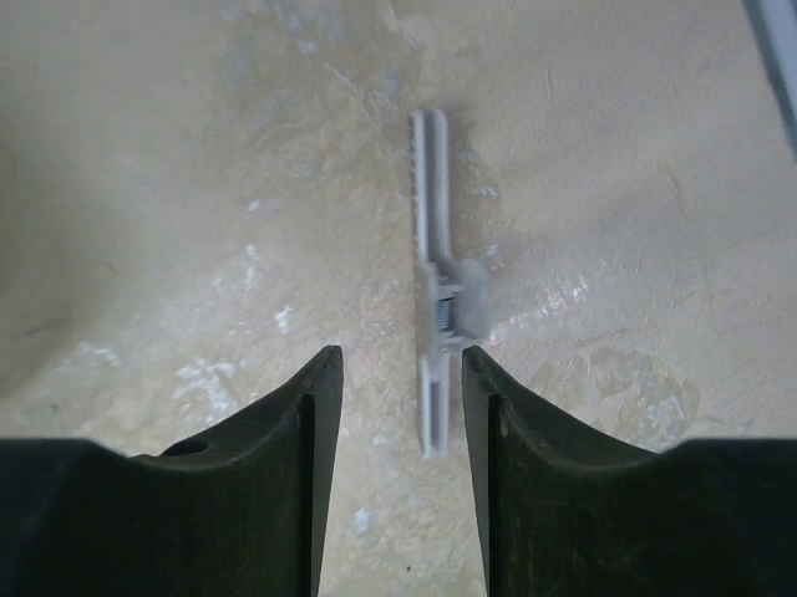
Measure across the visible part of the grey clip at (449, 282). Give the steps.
Actual span: about 3.1 cm
Edges: (415, 283), (487, 281)
Apparent span = sqrt((487 - 415)^2 + (283 - 281)^2) = 72 px
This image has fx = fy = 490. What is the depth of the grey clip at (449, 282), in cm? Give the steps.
Depth = focal length * actual span / apparent span = 490 * 3.1 / 72 = 21.1 cm
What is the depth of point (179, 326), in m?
0.225
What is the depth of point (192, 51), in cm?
18.7
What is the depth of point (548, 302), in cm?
21.5
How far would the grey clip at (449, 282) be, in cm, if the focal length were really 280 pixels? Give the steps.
Depth = focal length * actual span / apparent span = 280 * 3.1 / 72 = 12.1 cm
